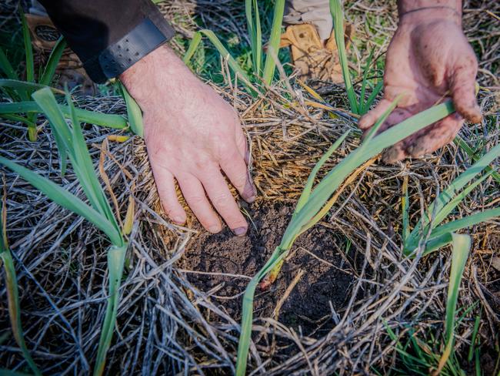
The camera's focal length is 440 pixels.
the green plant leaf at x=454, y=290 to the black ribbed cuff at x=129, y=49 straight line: 399 mm
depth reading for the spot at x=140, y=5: 483 mm
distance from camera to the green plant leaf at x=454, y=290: 361 mm
